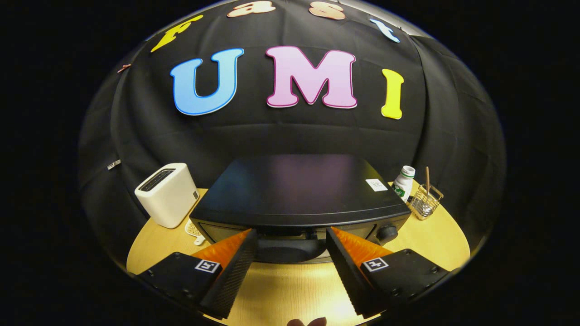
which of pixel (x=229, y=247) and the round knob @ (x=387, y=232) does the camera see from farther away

round knob @ (x=387, y=232)

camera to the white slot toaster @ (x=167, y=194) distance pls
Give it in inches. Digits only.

12.4

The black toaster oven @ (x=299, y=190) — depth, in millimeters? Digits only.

234

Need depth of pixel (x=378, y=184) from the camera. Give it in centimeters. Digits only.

24.0

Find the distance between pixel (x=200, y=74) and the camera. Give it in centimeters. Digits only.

39.3

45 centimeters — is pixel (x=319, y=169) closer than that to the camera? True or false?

true

